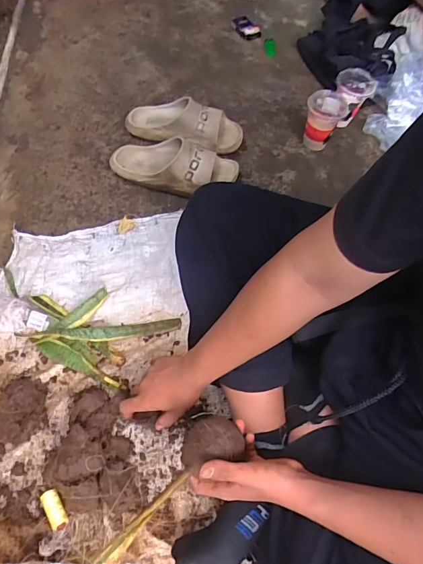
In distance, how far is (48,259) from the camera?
0.814 meters

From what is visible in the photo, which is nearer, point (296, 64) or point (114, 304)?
point (114, 304)

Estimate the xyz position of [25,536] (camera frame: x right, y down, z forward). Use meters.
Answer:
(-0.267, 0.366, 0.553)

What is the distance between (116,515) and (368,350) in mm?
427

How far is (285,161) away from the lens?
1.030 meters

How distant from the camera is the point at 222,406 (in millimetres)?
663

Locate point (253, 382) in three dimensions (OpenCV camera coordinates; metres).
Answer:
(0.061, 0.147, 0.575)

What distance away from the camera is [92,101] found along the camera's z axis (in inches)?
43.30

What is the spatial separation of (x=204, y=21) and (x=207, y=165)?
80.4 cm

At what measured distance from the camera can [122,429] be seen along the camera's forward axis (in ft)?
2.109

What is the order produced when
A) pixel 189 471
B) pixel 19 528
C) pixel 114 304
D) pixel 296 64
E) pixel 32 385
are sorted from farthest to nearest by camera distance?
pixel 296 64 → pixel 114 304 → pixel 32 385 → pixel 19 528 → pixel 189 471

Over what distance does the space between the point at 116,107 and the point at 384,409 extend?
3.321ft

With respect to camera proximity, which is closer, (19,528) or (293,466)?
(293,466)

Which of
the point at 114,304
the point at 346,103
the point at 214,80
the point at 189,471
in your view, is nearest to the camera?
the point at 189,471

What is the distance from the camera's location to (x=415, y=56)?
3.627ft

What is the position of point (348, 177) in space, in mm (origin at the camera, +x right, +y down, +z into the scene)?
(339, -259, 994)

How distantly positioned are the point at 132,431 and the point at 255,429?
212 millimetres

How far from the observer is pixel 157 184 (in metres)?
0.915

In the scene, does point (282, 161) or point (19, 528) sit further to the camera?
point (282, 161)

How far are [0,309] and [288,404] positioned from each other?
0.546 m

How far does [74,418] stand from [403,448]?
469mm

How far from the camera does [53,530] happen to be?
1.824 ft

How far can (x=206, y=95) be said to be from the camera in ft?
3.727
